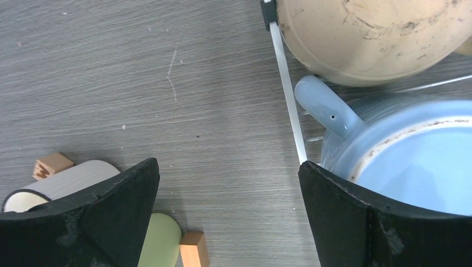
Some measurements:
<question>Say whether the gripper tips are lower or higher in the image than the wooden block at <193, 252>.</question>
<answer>In the image, the gripper tips appear higher than the wooden block at <193, 252>.</answer>
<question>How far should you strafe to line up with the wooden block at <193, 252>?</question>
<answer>About 44 millimeters to the left, I think.</answer>
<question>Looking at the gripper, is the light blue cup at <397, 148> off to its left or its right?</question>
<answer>Right, judging by the image.</answer>
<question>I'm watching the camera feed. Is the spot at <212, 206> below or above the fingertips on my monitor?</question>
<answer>In the image, the spot at <212, 206> is below the fingertips.</answer>
